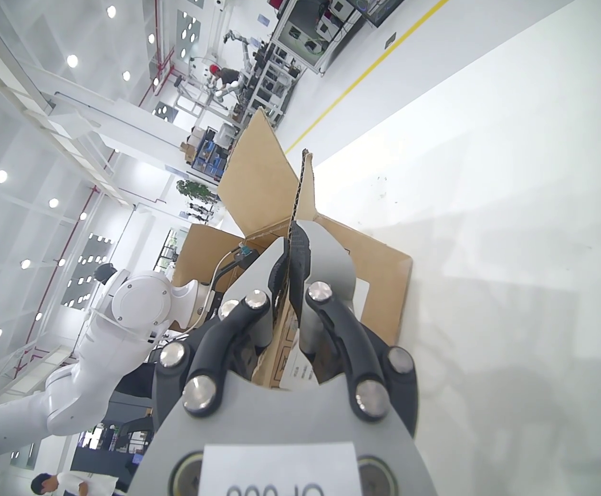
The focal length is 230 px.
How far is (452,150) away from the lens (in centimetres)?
30.2

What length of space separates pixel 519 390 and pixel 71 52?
20.315 ft

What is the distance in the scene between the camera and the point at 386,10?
197.5 centimetres

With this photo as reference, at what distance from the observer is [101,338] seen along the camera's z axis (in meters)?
0.303

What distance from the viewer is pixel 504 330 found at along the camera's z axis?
0.198m

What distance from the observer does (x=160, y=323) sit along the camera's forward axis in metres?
0.320

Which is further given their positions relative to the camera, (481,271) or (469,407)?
(481,271)

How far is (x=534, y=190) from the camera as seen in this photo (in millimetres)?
207

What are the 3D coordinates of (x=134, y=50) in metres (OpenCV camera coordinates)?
(-3.739, -4.441, 4.504)

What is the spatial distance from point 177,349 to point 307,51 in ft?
13.352

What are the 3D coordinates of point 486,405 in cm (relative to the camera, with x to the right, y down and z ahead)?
(16.1, 13.6, 19.1)

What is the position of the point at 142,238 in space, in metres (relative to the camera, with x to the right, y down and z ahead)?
(-4.307, -0.253, 5.963)

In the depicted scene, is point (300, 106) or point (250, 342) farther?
point (300, 106)

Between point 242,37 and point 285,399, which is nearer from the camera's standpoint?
point 285,399

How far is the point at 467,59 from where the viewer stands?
1.083 m

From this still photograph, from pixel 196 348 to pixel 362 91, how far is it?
2.491m

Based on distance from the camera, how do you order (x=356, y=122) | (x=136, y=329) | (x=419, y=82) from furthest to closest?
(x=356, y=122) → (x=419, y=82) → (x=136, y=329)

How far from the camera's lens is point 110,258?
562.8 centimetres

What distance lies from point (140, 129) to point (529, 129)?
5713 mm

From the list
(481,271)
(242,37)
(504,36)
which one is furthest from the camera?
(242,37)

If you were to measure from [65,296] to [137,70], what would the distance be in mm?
5784

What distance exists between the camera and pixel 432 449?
21.5cm

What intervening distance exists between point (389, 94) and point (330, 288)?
6.591 ft
